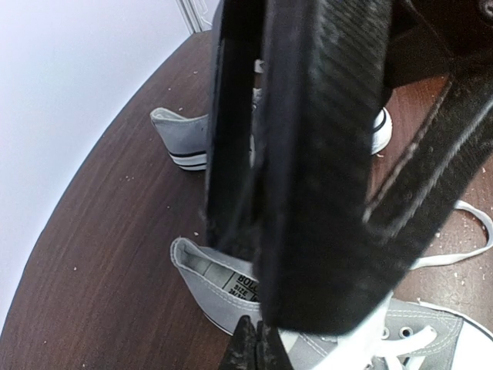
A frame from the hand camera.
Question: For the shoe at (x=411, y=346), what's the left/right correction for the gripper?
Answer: Close to 0.087m right.

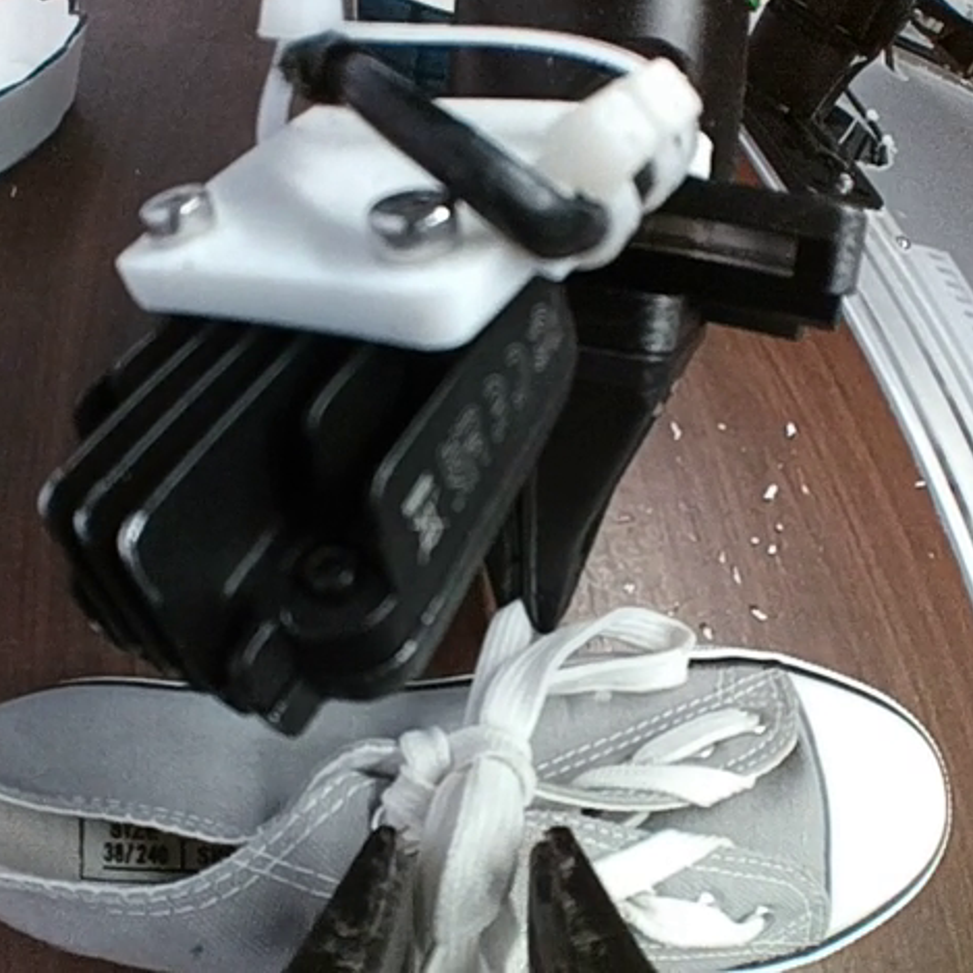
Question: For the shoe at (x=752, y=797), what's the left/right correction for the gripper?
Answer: Close to 0.061m right.

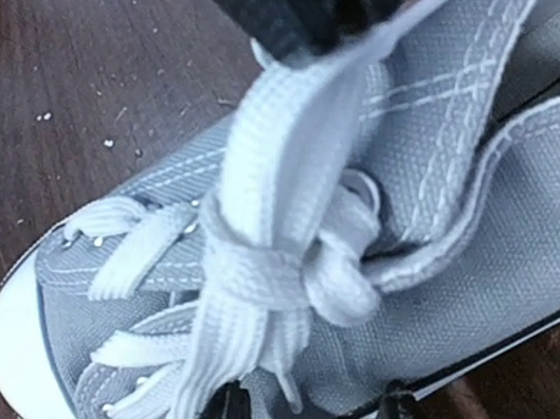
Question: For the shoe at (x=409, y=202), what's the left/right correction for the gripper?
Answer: Close to 0.013m right.

